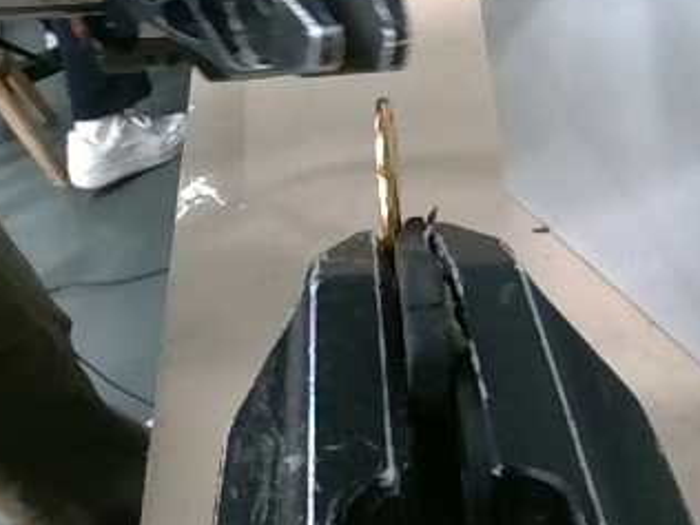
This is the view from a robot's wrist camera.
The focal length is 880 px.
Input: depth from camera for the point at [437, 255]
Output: 87 millimetres.
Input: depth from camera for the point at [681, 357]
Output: 278 millimetres.
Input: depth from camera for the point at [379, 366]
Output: 70 millimetres.
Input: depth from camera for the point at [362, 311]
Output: 75 millimetres.
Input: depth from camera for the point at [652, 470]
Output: 64 millimetres.
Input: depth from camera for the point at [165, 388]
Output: 314 millimetres.
